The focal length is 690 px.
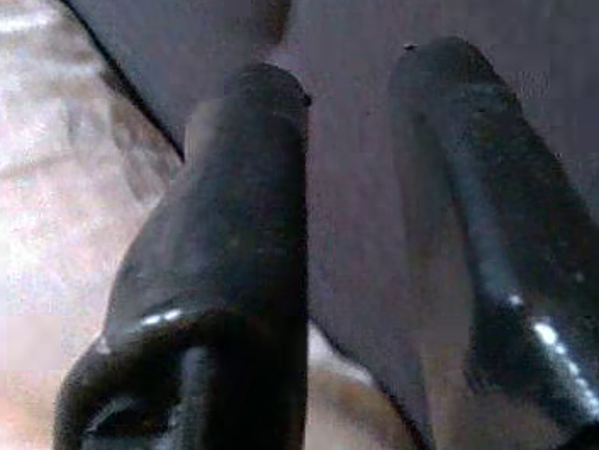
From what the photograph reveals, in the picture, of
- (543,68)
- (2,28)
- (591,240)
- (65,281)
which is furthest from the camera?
(2,28)

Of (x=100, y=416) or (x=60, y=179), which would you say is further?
(x=60, y=179)

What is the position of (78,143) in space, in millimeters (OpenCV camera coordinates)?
(-99, -36, 305)

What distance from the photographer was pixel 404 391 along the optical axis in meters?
0.26

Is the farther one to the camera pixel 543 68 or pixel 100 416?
pixel 543 68

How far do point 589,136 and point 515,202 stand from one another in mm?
116

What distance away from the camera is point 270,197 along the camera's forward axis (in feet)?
0.21

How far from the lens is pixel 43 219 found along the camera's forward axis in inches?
10.48

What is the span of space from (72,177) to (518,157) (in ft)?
0.82

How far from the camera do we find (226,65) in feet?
0.93

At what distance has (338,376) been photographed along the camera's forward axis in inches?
10.60

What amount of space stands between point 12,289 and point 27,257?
1.5 centimetres

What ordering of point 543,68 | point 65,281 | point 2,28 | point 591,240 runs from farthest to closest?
point 2,28 > point 65,281 > point 543,68 > point 591,240

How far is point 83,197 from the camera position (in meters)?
0.28

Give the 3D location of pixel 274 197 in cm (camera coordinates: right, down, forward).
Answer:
(-0.2, -0.3, 6.4)

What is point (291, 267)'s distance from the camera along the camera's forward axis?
0.201 feet

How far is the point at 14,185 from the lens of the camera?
0.28m

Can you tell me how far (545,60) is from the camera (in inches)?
6.53

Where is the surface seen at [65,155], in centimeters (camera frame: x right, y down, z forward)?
(-10.1, -3.0, 29.6)

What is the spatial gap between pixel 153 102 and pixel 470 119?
0.30m

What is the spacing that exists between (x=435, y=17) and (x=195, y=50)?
13.9 cm

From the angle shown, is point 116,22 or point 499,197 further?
point 116,22
